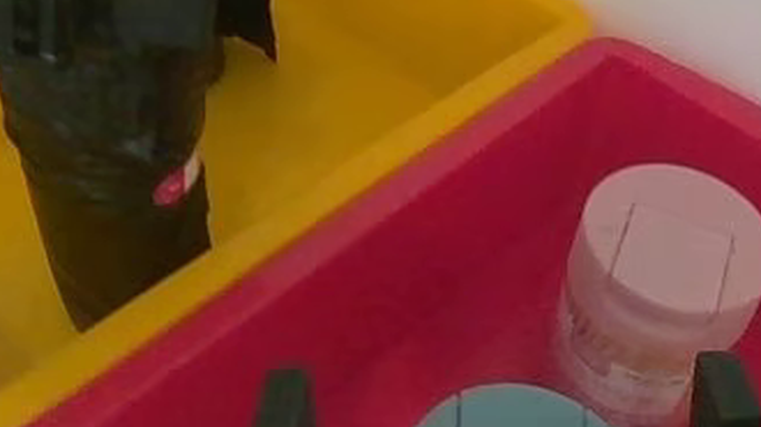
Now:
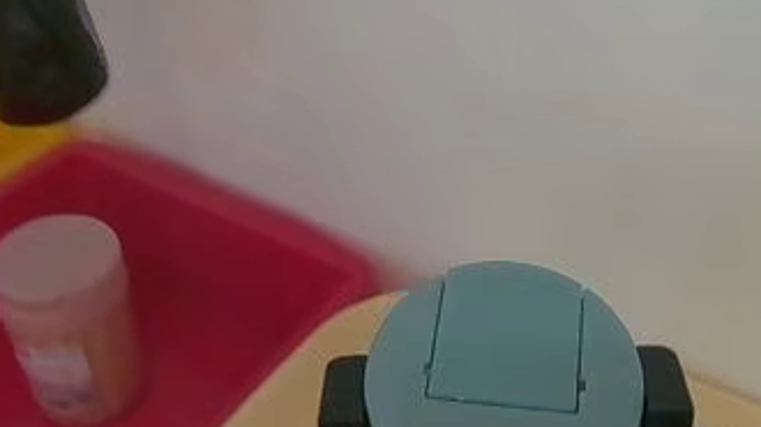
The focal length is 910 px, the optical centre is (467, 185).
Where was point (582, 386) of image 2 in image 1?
moved
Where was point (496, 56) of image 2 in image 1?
out of view
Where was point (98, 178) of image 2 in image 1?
[644, 109]
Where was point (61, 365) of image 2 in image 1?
[646, 405]
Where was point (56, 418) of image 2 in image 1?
out of view
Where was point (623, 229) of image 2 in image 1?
out of view
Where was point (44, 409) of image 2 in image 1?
out of view
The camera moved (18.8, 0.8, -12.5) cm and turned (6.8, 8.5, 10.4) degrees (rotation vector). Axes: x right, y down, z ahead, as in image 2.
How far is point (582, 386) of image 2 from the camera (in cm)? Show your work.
In image 1: it moved, so can't triangulate
Estimated depth: about 15.9 cm
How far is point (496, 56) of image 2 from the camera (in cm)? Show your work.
In image 1: out of view, so can't triangulate
Estimated depth: about 31.7 cm
